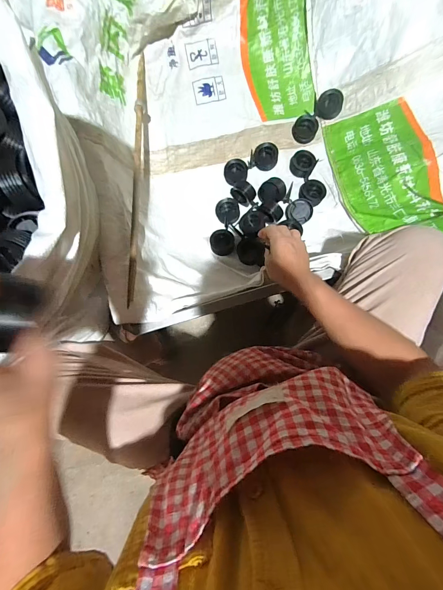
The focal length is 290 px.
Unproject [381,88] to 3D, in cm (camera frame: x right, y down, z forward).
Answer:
(37.9, -49.0, 68.0)

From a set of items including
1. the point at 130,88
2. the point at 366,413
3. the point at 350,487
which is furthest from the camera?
the point at 130,88

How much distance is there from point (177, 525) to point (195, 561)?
1.25 inches

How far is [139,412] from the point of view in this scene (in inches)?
16.91

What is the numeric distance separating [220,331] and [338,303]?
17.27 inches

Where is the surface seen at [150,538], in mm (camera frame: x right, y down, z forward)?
(-55, 189, 222)

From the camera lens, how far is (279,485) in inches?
8.44

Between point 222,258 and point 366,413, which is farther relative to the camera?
point 222,258

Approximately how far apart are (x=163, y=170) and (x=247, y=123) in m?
0.25

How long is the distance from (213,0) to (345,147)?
0.49m

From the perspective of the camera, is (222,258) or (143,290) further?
(222,258)

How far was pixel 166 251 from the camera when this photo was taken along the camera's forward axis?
2.201ft

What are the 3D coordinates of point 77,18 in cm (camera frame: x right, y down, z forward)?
(-31.6, -60.6, 62.8)

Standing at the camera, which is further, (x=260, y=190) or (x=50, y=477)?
(x=260, y=190)

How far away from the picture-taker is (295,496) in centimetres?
20.3

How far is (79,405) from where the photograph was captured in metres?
0.40

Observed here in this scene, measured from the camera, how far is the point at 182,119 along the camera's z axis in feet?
2.48

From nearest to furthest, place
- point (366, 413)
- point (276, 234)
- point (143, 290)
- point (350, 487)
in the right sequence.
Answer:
point (350, 487) → point (366, 413) → point (276, 234) → point (143, 290)

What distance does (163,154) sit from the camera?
75.1 cm

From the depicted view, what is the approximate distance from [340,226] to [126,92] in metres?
0.65

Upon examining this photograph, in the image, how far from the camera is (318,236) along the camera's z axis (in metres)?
0.69

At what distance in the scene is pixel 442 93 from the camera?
2.076 ft

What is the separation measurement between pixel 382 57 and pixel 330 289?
647 millimetres
